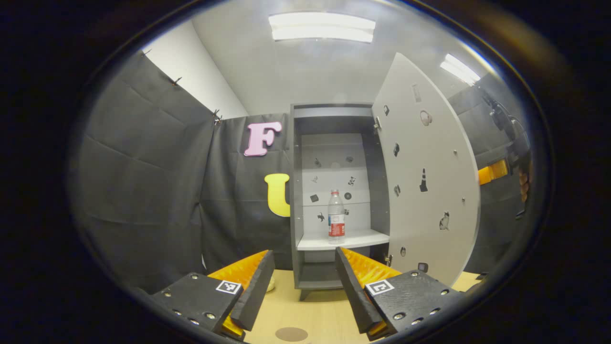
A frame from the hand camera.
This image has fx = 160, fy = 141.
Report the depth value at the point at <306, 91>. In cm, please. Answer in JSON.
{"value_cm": 221}

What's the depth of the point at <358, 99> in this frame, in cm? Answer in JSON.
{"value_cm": 231}

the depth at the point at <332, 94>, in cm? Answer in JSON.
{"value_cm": 225}

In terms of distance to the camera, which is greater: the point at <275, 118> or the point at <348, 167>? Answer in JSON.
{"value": "point at <275, 118>"}

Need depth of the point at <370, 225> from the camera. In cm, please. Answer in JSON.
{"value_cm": 74}

